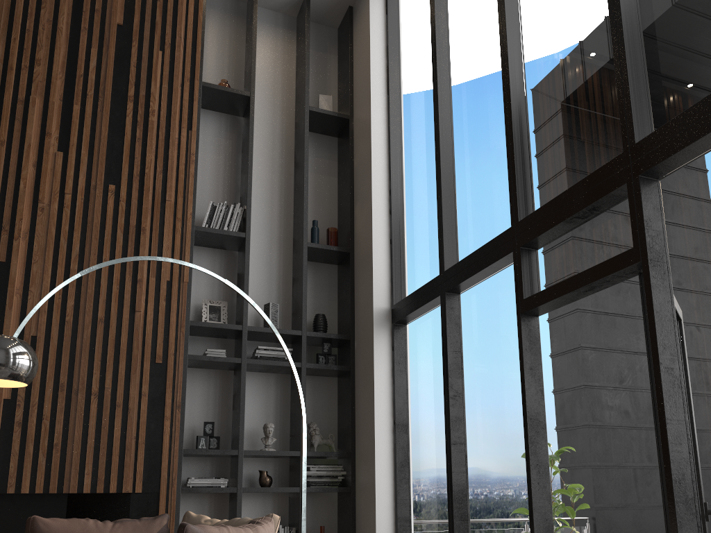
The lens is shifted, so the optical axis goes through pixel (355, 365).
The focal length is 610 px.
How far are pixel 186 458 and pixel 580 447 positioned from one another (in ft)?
13.2

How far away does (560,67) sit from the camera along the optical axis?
11.1 ft

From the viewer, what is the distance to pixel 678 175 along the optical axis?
261 cm

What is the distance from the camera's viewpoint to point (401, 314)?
4879 mm

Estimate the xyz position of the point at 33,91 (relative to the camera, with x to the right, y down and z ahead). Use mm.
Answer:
(-2438, -2078, 4604)

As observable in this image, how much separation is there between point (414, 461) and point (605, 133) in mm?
2660

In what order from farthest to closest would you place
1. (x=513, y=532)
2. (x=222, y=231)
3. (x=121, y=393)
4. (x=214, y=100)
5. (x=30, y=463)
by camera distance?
1. (x=214, y=100)
2. (x=222, y=231)
3. (x=121, y=393)
4. (x=30, y=463)
5. (x=513, y=532)

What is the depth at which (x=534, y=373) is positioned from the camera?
11.0 feet

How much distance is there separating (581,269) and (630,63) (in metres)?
0.96

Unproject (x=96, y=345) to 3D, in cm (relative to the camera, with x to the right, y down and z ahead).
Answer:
(-188, -14, 442)

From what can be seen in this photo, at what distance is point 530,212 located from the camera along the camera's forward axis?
3.53 metres

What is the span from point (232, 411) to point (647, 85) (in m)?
3.76

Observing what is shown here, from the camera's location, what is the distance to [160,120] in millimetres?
4917

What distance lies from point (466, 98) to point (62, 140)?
3.04m

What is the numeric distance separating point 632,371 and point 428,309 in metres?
3.30

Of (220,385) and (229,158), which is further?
(229,158)

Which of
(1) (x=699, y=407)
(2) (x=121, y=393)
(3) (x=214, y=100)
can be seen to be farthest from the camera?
(3) (x=214, y=100)

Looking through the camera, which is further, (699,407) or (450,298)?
(450,298)

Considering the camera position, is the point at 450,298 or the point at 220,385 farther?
the point at 220,385

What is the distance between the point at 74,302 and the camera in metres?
4.44

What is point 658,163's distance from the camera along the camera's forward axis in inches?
102

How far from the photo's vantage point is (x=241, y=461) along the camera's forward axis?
4803mm

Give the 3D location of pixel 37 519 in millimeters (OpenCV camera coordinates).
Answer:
(-1665, 808, 3185)
